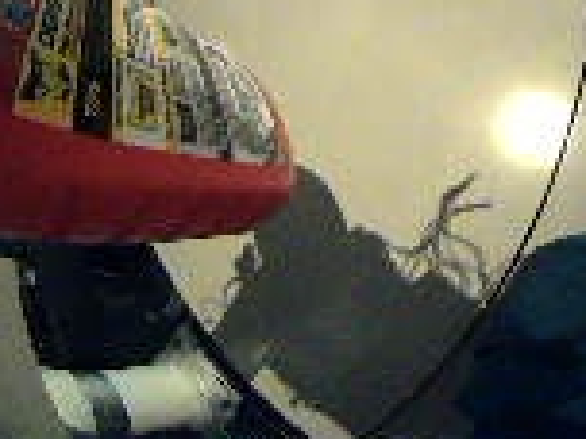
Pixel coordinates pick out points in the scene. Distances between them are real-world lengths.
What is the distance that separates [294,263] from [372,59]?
21.5 cm

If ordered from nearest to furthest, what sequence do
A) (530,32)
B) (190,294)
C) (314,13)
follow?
1. (530,32)
2. (314,13)
3. (190,294)

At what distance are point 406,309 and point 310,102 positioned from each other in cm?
21.8

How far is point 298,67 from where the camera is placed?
303 millimetres

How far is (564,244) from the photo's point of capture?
0.152m

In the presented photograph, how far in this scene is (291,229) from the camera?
0.982ft

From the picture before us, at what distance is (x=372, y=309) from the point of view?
25.3 cm

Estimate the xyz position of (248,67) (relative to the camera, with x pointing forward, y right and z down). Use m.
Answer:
(0.350, -0.065, -0.194)

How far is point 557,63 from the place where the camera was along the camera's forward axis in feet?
0.512

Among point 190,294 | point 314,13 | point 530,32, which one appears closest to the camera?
point 530,32

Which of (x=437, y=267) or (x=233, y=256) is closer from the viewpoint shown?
(x=437, y=267)

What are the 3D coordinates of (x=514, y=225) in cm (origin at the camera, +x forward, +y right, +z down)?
(19.1, 15.8, 2.2)

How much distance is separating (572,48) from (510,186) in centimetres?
13.3

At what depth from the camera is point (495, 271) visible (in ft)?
0.658

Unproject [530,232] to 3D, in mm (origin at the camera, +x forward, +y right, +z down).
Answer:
(190, 171, 32)

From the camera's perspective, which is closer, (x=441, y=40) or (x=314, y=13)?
(x=441, y=40)

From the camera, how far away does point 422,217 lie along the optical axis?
23.1cm

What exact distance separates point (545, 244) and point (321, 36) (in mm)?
306

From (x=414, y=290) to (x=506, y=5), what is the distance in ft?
0.876

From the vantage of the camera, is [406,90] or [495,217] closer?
[495,217]

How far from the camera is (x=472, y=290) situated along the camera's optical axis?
0.691ft

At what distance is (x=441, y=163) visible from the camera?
0.220m

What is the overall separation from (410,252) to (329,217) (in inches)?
3.05
